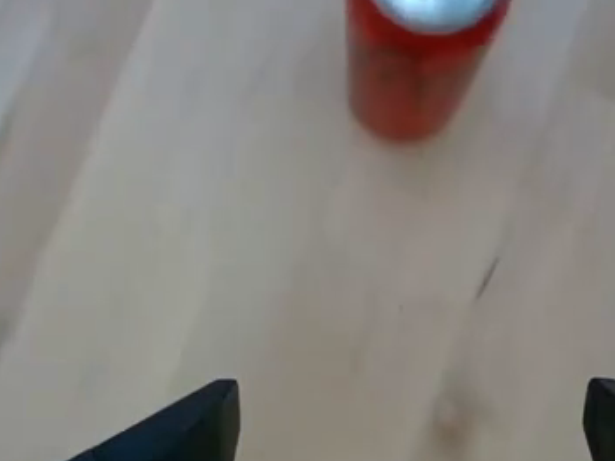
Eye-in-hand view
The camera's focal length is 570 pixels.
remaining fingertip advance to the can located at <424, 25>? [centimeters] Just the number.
12.8
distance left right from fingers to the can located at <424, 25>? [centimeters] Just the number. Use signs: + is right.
+1.5
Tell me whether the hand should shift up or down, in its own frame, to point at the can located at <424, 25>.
up
